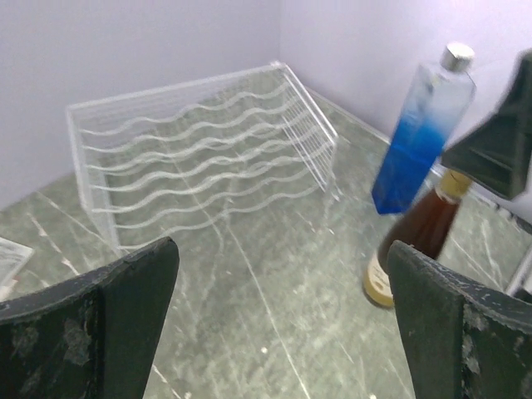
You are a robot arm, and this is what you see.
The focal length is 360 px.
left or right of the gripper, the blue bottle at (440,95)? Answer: Right.
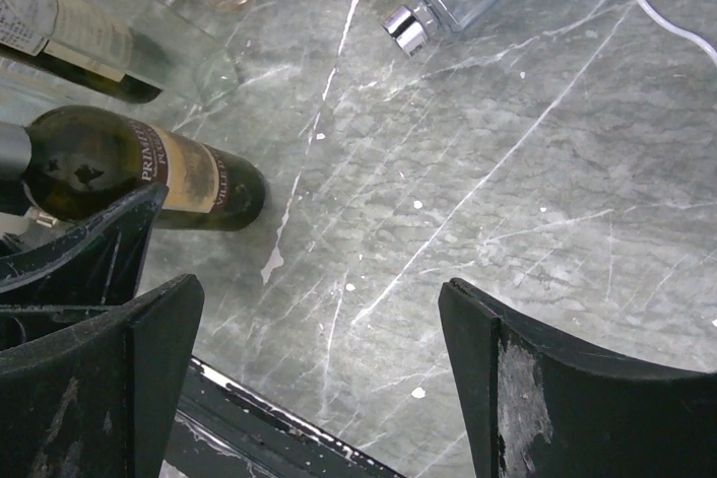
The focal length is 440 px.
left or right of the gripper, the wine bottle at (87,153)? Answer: Left.
